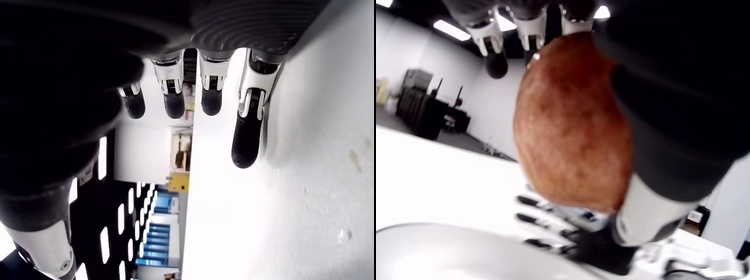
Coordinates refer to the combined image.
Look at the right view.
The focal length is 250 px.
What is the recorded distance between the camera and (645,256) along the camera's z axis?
181 millimetres

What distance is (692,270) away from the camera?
151 mm
